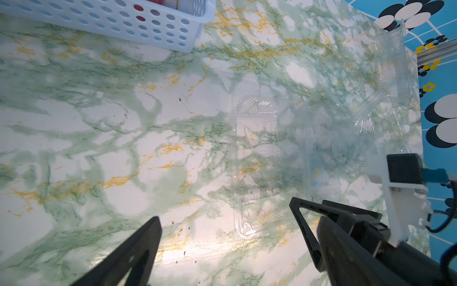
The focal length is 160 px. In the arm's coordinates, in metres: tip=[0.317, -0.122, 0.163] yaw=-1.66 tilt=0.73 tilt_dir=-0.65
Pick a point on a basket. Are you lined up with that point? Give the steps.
Basket: at (145, 22)
Where the gripper would land if lowered vertically: (190, 185)
Offset right in the image ~ -0.066 m
Offset up in the image ~ 0.176 m
Image right, in the arm's axes = (cos(yaw), sin(yaw)) = (cos(-1.66), sin(-1.66)) = (-0.089, -0.996)
Image up, in the arm's axes = (-sin(yaw), cos(yaw)) = (0.996, -0.089)
Move = offset right * image right + offset up * image up = -0.066 * (-0.089, -0.996) + 0.176 * (0.996, -0.089) = (0.181, 0.050) m
Goal = tip + move = (0.317, -0.122) + (0.181, 0.050) = (0.498, -0.072) m
Length of the move = sqrt(0.181**2 + 0.050**2) = 0.188 m
Lined up (within 0.02 m)? 0.188 >= 0.02, so no
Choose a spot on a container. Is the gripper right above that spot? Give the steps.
Container: at (272, 138)
Where the gripper would land if lowered vertically: (190, 185)
Offset right in the image ~ 0.142 m
Offset up in the image ~ 0.070 m
Image right, in the arm's axes = (cos(yaw), sin(yaw)) = (cos(-1.66), sin(-1.66)) = (-0.089, -0.996)
Image up, in the arm's axes = (-sin(yaw), cos(yaw)) = (0.996, -0.089)
Move = offset right * image right + offset up * image up = 0.142 * (-0.089, -0.996) + 0.070 * (0.996, -0.089) = (0.057, -0.148) m
Goal = tip + move = (0.317, -0.122) + (0.057, -0.148) = (0.374, -0.270) m
Length of the move = sqrt(0.057**2 + (-0.148)**2) = 0.159 m
Lined up (within 0.02 m)? 0.159 >= 0.02, so no
